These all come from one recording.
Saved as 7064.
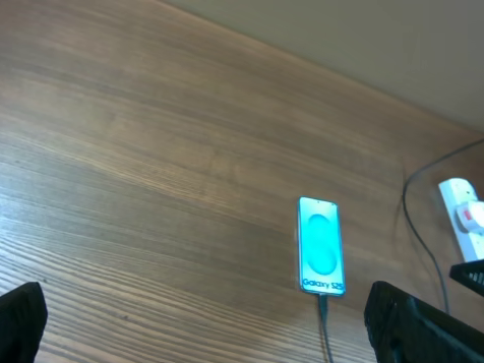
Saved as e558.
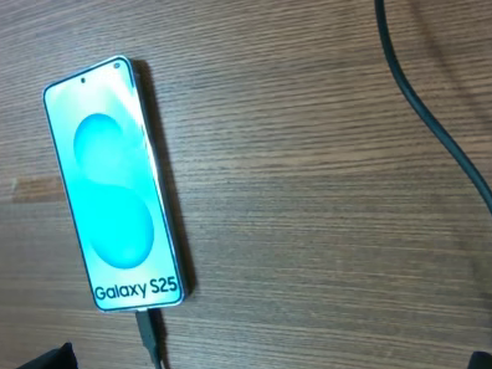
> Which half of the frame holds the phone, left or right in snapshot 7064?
right
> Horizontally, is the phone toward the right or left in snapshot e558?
left
